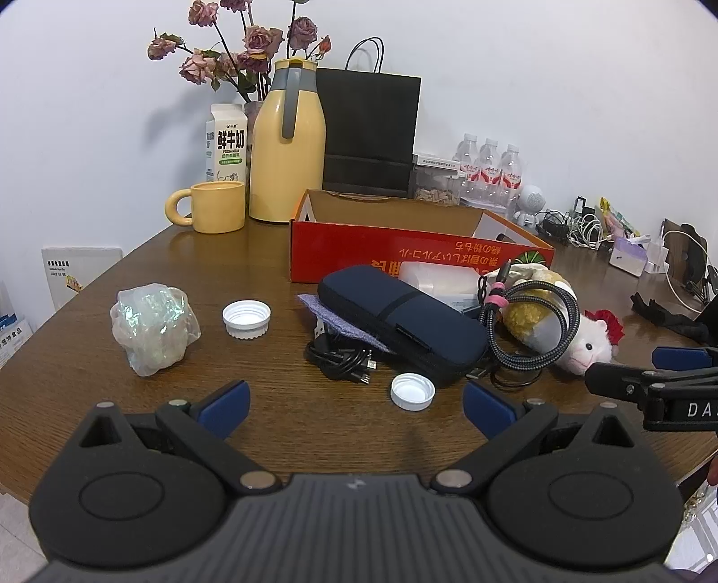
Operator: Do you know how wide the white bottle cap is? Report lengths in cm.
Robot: 3.0
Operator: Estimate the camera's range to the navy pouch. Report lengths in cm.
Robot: 23.7
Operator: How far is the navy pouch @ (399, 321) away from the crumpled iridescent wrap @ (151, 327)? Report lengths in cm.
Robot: 17.0
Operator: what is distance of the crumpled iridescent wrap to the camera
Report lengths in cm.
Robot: 18.8
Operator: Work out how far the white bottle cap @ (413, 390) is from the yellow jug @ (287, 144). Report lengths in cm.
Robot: 47.4
